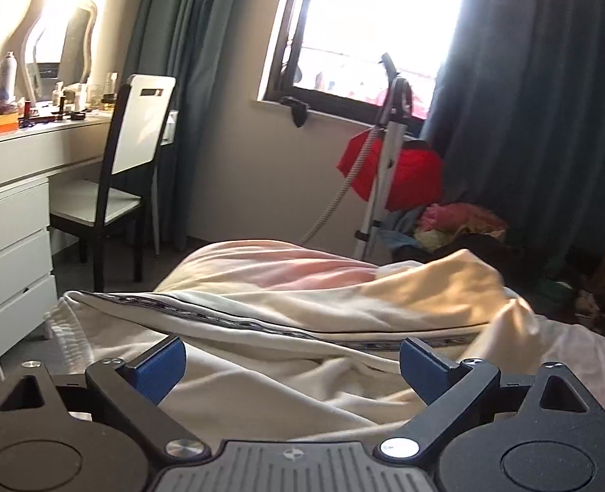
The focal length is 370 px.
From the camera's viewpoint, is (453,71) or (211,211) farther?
(211,211)

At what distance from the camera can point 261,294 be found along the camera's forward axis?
55.4cm

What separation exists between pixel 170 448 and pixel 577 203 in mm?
1954

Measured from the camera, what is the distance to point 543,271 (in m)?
1.207

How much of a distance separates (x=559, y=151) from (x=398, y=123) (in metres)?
0.953

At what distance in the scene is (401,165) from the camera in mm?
1304

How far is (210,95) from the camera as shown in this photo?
1.687m

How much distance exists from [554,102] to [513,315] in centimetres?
140.8

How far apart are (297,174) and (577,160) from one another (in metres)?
1.394

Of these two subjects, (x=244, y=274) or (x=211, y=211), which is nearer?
(x=244, y=274)

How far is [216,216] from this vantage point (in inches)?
74.39

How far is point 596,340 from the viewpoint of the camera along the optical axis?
0.652 meters

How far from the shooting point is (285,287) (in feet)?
1.933

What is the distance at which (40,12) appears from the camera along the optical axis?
0.875m

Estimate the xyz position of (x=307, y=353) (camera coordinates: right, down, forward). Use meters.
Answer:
(0.006, 0.138, 0.459)

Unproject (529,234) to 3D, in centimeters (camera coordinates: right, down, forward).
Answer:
(110.6, -6.1, 154.2)

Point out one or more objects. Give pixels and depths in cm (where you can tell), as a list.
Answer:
- garment steamer stand (384, 166): 112.6 cm
- dark chair (129, 186)

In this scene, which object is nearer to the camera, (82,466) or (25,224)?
(82,466)
